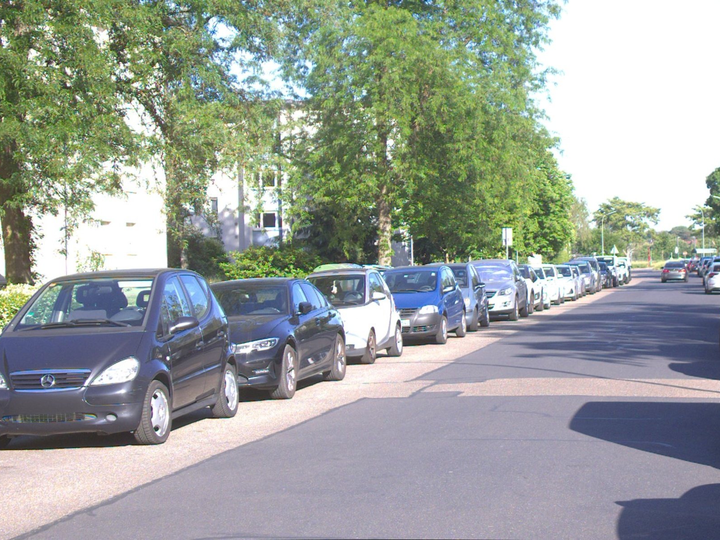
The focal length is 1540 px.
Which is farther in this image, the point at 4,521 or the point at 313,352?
the point at 313,352

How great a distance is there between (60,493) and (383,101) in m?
58.1

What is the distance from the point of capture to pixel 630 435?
13470mm

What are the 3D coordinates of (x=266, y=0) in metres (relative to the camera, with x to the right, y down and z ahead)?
(-1.94, -5.56, 32.05)

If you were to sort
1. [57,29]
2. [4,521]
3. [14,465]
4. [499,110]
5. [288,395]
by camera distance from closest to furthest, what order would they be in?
[4,521] → [14,465] → [288,395] → [57,29] → [499,110]

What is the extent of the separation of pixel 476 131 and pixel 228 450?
172ft

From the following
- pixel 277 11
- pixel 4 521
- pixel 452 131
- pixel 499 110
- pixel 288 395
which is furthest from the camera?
pixel 452 131

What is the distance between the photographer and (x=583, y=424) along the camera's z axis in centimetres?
1431

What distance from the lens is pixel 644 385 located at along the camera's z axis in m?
18.6

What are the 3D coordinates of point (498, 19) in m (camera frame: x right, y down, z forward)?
(6.09, -10.95, 67.65)

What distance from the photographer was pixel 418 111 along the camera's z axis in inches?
2639

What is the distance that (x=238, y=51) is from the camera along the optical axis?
33.7 m

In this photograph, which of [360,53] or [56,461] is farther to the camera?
[360,53]

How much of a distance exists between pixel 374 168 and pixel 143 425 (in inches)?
2260

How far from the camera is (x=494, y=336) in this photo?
3162 cm

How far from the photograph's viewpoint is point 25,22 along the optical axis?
2631 cm

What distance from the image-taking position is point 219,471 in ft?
38.0

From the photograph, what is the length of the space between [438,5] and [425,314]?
4173 cm

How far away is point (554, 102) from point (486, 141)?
6.48 m

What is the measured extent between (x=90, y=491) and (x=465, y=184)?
198 ft

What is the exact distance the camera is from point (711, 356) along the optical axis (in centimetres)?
2397

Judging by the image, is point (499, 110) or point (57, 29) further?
point (499, 110)

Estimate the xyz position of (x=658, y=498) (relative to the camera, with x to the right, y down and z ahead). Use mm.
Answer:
(1926, 1466, 9939)
